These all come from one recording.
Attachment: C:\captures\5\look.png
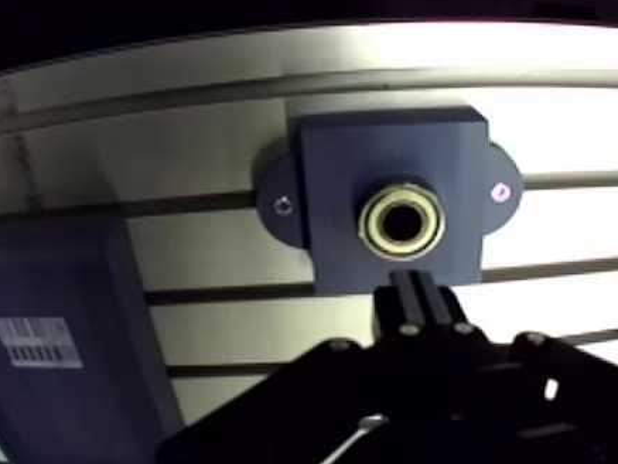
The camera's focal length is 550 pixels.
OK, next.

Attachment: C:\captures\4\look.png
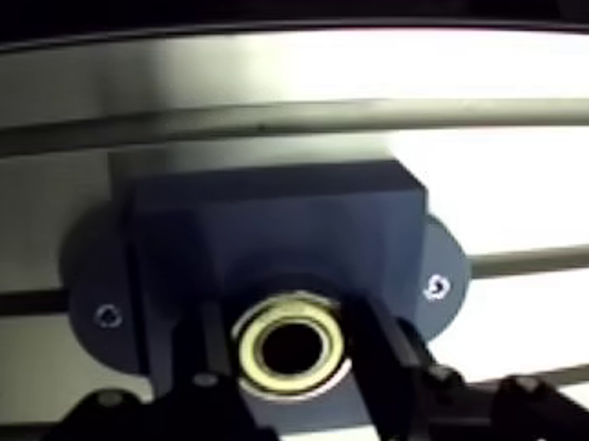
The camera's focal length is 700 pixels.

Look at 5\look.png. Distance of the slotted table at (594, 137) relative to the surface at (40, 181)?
26.6 centimeters.
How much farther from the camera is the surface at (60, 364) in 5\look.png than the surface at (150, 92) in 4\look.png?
10.3 centimeters.
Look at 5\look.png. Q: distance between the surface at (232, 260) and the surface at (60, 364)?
12.6 centimeters.
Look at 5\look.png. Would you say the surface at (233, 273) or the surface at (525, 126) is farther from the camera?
The surface at (233, 273).
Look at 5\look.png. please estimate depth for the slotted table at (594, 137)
22.8 centimeters.
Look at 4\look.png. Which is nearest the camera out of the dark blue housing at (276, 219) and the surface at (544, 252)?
The dark blue housing at (276, 219).
